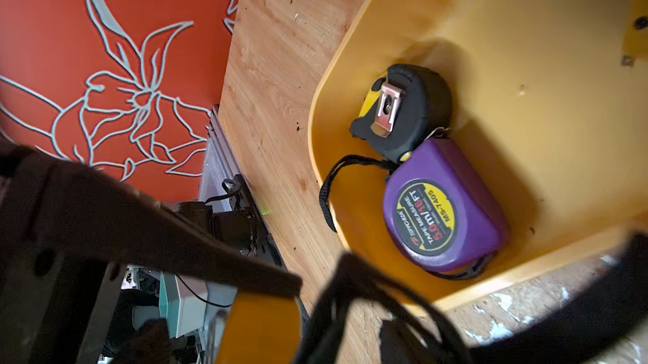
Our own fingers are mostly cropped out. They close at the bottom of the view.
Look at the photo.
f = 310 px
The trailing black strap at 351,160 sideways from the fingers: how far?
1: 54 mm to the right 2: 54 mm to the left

1

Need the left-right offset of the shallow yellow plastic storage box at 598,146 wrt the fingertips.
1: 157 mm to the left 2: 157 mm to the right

2

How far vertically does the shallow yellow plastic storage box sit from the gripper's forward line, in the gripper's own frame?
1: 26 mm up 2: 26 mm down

1

